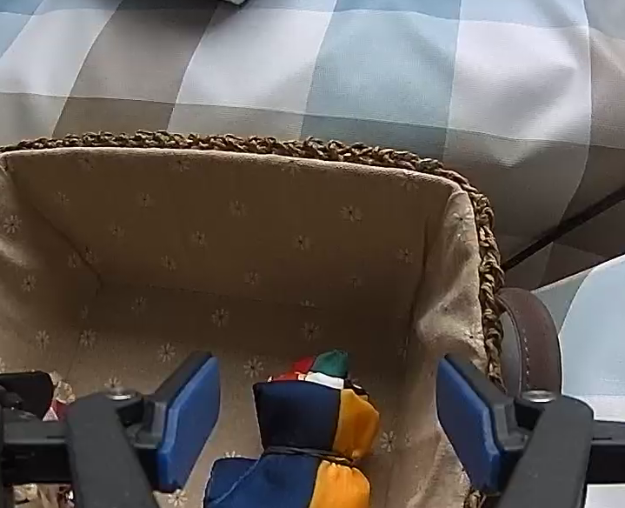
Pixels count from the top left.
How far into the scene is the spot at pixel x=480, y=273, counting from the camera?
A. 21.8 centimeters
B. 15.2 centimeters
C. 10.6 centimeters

A. 21.8 centimeters

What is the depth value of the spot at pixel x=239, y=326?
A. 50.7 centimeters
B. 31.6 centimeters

B. 31.6 centimeters

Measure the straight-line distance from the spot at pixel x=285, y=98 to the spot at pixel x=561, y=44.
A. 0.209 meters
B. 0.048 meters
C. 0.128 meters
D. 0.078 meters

C. 0.128 meters

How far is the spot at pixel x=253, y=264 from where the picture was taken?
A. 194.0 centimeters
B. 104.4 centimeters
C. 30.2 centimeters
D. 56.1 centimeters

C. 30.2 centimeters

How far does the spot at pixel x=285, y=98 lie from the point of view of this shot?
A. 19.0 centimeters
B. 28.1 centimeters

B. 28.1 centimeters

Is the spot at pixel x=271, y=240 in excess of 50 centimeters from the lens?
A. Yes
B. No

B. No

